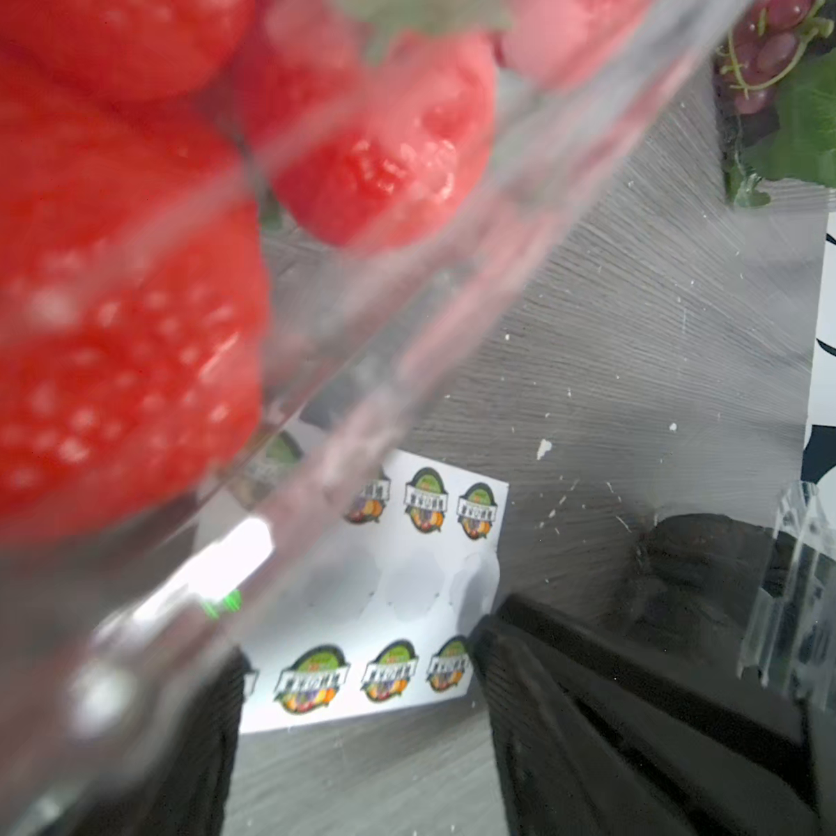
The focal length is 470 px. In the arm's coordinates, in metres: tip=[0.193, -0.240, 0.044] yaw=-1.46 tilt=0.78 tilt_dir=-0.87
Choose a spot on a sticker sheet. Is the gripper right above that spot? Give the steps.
Sticker sheet: at (360, 646)
Where the gripper would land: (282, 609)
Error right in the image: about 0.026 m
Error up in the image: about -0.018 m
Image right, in the arm's axes = (cos(yaw), sin(yaw)) = (cos(-1.46), sin(-1.46)) = (0.111, -0.994)
Image up, in the arm's axes = (-sin(yaw), cos(yaw)) = (0.994, 0.111)
Move = error right * image right + error up * image up = 0.026 * (0.111, -0.994) + (-0.018) * (0.994, 0.111) = (-0.015, -0.028) m
Goal = tip + move = (0.193, -0.240) + (-0.015, -0.028) = (0.178, -0.268) m
Length of the move = sqrt((-0.015)^2 + (-0.028)^2) = 0.032 m
Lined up (within 0.02 m)? 0.032 >= 0.02, so no
